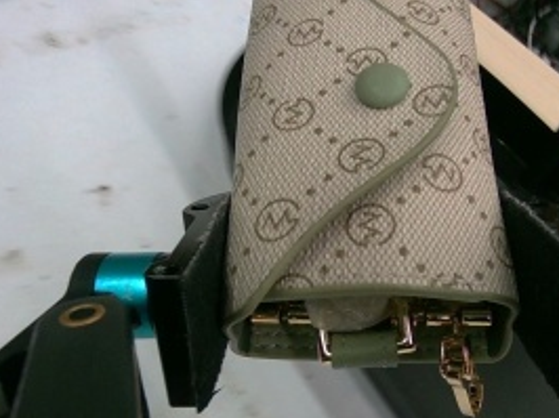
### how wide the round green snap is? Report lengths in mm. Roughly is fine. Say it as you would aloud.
Ten millimetres

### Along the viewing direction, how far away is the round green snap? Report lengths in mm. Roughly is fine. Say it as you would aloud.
Ninety-one millimetres

